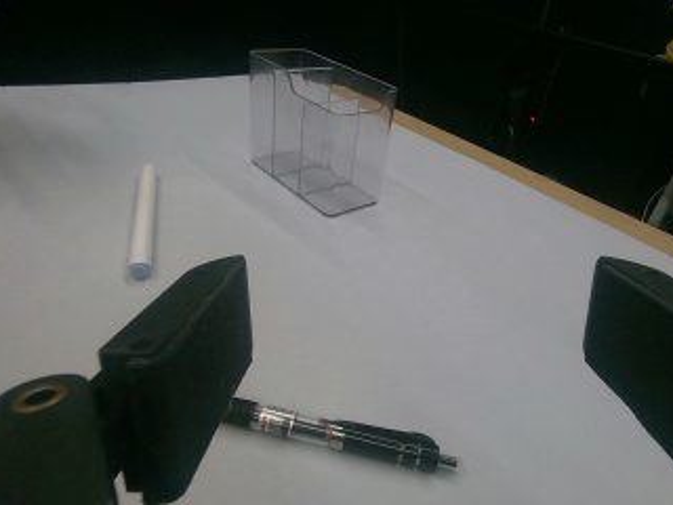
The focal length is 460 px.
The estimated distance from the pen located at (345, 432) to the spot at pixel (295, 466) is 1 inch.
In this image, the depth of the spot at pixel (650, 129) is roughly 60 inches.
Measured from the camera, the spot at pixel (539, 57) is 77 inches away.
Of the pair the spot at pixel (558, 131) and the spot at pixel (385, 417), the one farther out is the spot at pixel (558, 131).
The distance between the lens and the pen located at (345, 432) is 8 inches.
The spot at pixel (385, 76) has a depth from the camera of 64 inches.
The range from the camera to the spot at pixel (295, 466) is 8 inches.
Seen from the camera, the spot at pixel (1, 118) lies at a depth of 18 inches.
